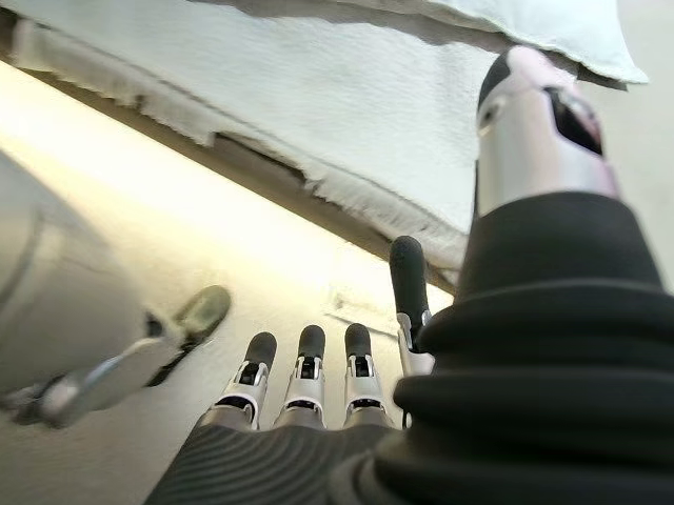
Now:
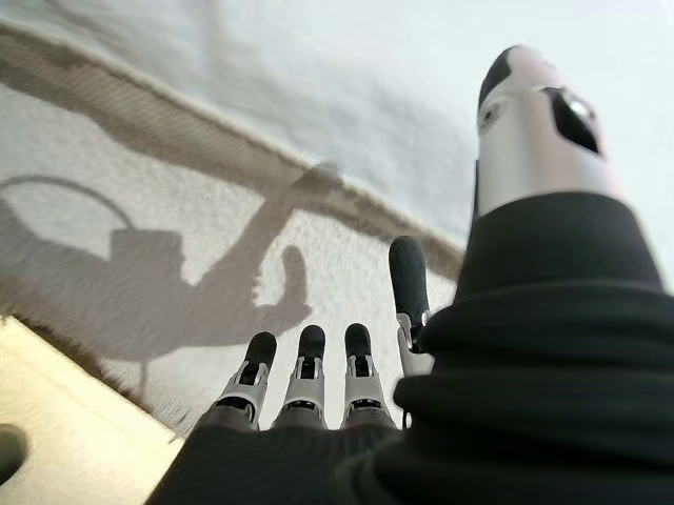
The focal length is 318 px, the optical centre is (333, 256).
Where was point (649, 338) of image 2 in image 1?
on the gripper
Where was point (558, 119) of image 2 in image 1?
on the gripper
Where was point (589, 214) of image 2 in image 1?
on the gripper
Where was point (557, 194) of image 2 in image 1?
on the gripper
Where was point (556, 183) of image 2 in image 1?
on the gripper
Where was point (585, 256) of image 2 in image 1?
on the gripper
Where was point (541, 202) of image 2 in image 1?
on the gripper
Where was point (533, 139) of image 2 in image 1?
on the gripper
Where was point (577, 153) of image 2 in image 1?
on the gripper
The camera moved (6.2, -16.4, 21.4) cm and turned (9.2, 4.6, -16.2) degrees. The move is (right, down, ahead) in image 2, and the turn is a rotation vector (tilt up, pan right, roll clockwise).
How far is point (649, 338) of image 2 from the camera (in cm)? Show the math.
In image 1: it moves with the camera, so can't triangulate
Depth by eye ≈ 4.4 cm
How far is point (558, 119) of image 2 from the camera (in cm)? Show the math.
In image 1: it moves with the camera, so can't triangulate
Depth by eye ≈ 5.8 cm
